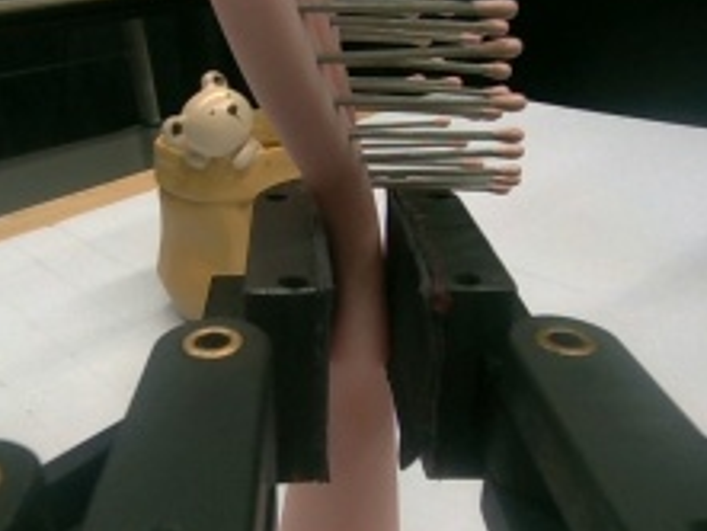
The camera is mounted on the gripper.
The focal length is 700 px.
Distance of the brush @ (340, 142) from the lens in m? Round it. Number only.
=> 0.09
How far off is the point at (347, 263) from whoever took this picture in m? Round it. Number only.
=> 0.10
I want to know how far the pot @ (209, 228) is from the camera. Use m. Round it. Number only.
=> 0.28
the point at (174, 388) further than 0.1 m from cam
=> No
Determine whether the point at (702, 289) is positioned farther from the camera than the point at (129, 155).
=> No
